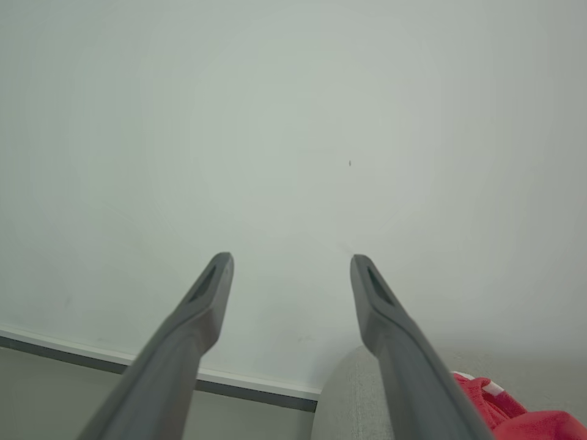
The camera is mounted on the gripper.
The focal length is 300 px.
Between point column 44, row 96 and point column 54, row 297, the nearer to the camera turns out to be point column 44, row 96.
The image puts point column 178, row 115 at a depth of 53.8 centimeters.
Point column 431, row 107 sits 47.9 centimeters from the camera.
The z-distance from the camera to point column 522, row 293 is 54.3 centimeters.
Along the camera's viewing axis, point column 576, row 123 is 45.3 centimeters out.
The range from the camera to point column 507, row 204 is 50.3 centimeters.
